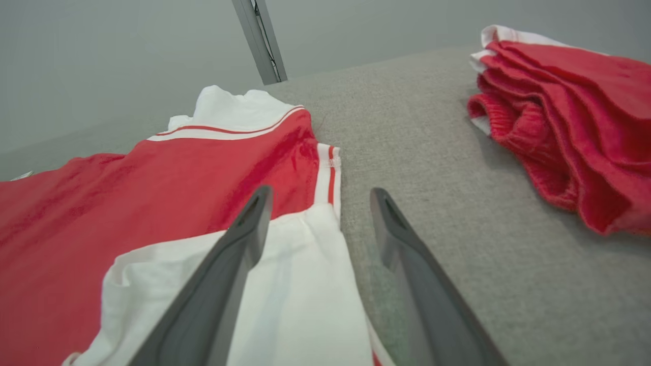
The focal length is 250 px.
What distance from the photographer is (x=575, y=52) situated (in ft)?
0.55

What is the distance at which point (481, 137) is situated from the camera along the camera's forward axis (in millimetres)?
175

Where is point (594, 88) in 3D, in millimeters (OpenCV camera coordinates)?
(131, -44, 114)

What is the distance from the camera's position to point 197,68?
1.942ft

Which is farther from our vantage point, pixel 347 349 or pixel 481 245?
pixel 481 245

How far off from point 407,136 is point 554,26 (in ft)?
2.00

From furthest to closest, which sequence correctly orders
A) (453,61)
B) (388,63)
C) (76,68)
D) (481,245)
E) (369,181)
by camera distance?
(76,68)
(388,63)
(453,61)
(369,181)
(481,245)

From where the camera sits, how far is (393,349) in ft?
0.33

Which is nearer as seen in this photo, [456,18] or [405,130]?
[405,130]

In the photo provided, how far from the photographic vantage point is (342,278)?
0.12m

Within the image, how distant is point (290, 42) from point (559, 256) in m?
0.60

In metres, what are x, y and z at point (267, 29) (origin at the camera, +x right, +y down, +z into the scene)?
(-0.125, -0.332, 0.544)

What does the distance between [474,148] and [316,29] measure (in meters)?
0.50

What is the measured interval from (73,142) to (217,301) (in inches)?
17.06

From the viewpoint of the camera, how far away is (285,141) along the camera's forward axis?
18.5 centimetres

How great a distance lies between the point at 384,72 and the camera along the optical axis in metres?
0.29

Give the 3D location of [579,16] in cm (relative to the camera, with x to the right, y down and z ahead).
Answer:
(53.6, -34.5, 48.7)

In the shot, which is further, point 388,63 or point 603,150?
point 388,63

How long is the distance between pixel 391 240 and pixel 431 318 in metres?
0.03

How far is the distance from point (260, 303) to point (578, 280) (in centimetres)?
14.4

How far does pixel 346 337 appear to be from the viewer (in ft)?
0.33

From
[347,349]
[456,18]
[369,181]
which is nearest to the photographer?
[347,349]

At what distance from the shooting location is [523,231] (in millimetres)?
124
